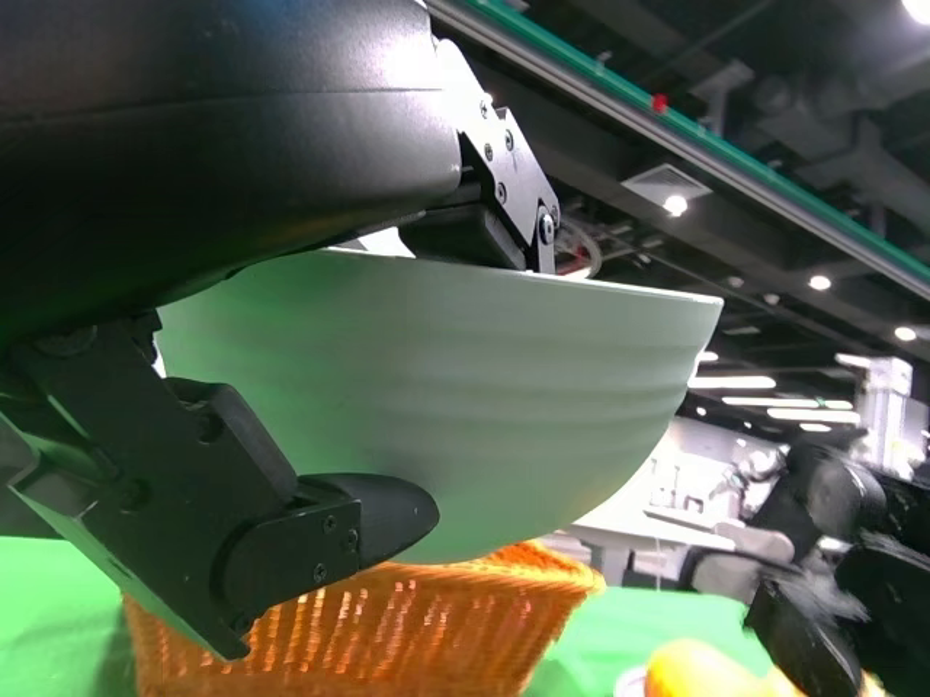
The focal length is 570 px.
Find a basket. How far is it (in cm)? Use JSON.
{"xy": [378, 626], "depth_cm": 30.6}
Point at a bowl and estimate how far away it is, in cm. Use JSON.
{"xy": [480, 392], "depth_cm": 11.2}
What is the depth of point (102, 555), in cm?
6.9
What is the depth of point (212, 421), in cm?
7.8
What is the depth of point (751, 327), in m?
5.582
